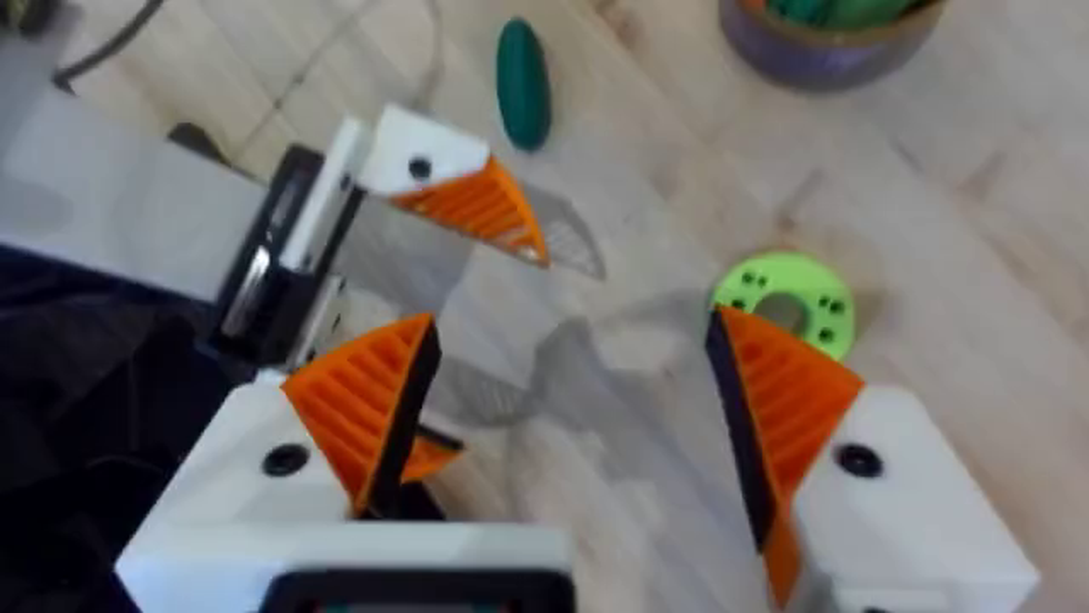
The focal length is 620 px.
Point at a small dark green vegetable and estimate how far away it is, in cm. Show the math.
Pixel: (523, 80)
Opposite edges: (497, 84), (548, 84)
Apparent size = 548 - 497 = 51 px
Physical size ≈ 3.5 cm
Distance from the camera = focal length · physical size / apparent size = 620 · 3.5 / 51 = 42.5 cm
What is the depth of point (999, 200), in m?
0.40
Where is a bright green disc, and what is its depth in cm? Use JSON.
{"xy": [783, 305], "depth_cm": 41.4}
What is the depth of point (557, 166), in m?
0.45
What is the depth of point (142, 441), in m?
1.37
